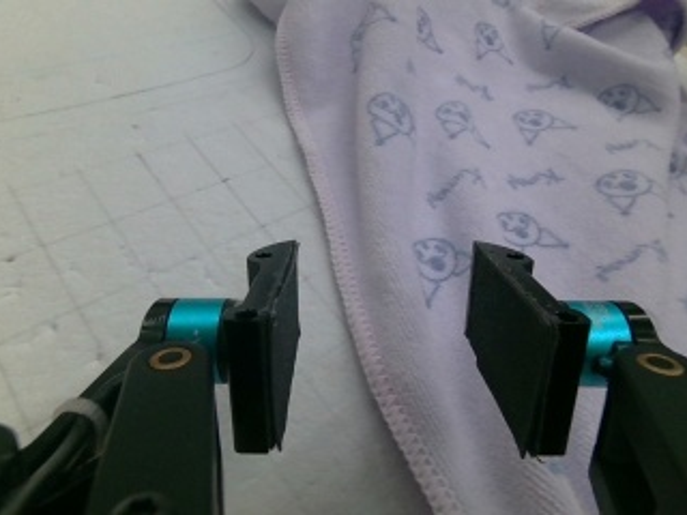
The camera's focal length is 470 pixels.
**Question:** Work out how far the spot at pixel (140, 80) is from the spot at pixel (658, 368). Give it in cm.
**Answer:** 19.3

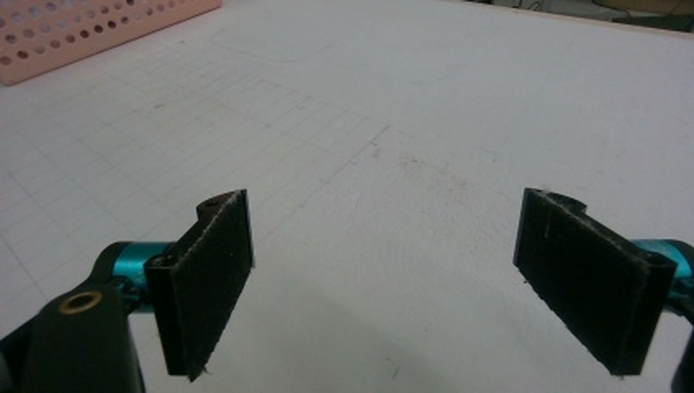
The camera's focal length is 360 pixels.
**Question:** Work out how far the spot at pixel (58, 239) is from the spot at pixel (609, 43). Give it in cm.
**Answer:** 46.3

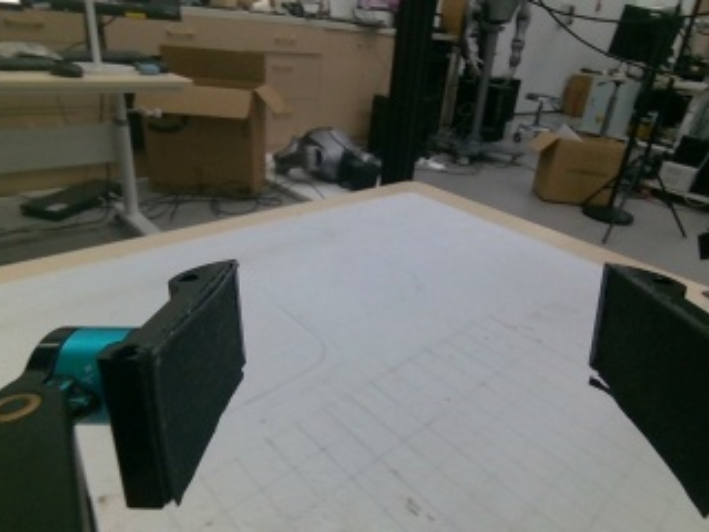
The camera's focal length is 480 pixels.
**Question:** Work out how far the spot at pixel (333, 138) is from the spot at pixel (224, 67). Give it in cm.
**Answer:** 63.3

